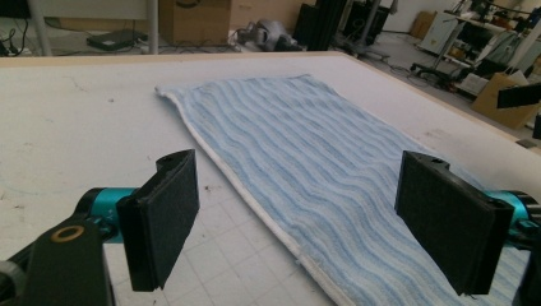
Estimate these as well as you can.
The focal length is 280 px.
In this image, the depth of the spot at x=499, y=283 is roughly 20.4 centimeters.
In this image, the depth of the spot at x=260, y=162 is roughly 25.8 centimeters.
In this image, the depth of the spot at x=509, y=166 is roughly 37.6 centimeters.
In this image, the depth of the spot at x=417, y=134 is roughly 39.1 centimeters.
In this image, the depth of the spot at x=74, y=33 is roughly 199.4 centimeters.
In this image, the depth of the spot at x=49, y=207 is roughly 17.3 centimeters.
